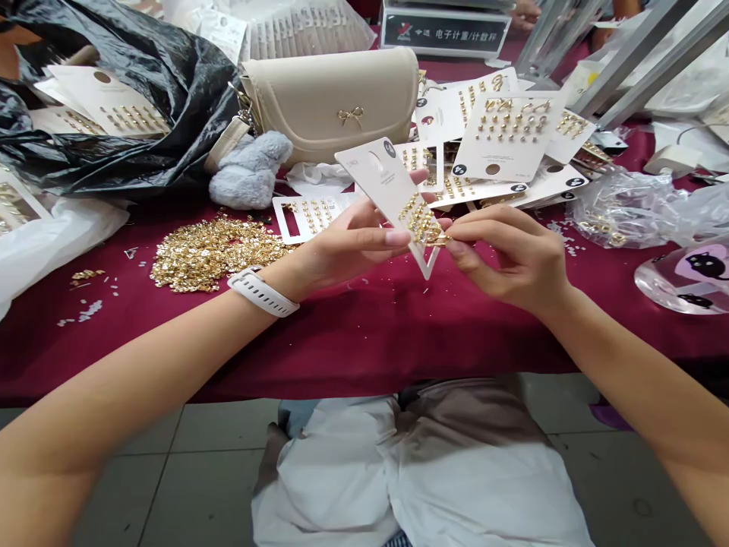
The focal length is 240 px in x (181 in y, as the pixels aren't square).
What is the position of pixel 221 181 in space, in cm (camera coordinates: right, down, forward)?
(-15.1, -12.9, 25.5)

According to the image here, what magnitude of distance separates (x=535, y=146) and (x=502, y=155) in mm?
31

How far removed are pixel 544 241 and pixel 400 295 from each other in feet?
0.42

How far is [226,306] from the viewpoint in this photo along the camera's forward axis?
0.17 metres

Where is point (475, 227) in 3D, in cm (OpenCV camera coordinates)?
(6.5, -3.6, 14.0)

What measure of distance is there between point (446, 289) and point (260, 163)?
258 millimetres

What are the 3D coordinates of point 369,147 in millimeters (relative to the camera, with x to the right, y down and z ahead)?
(3, -98, 140)

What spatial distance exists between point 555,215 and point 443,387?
13.46 inches

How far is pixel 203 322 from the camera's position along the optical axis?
0.520 ft

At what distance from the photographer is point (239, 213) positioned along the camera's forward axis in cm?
28.1

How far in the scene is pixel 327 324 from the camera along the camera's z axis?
0.689 ft

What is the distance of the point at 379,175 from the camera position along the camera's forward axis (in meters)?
0.14

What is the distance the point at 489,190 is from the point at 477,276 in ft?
0.59

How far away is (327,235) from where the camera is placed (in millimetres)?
138

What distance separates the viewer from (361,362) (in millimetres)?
195

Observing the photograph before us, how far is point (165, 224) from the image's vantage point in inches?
10.29

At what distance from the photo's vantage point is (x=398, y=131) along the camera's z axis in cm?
31.0
